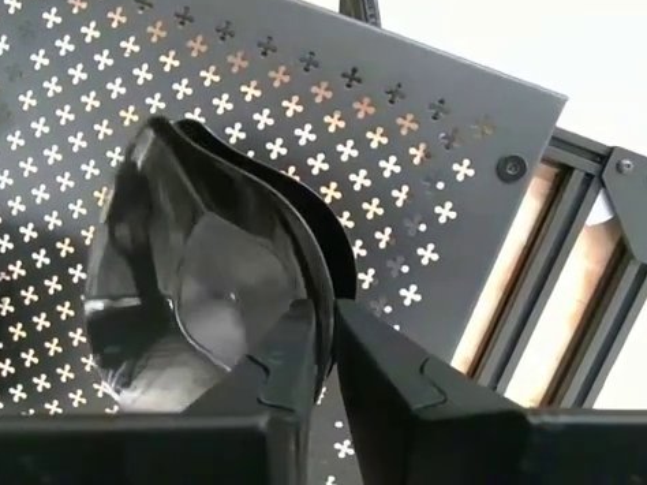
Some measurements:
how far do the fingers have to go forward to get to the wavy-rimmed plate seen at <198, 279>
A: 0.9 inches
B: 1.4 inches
B
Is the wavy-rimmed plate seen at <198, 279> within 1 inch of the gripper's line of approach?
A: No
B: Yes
A
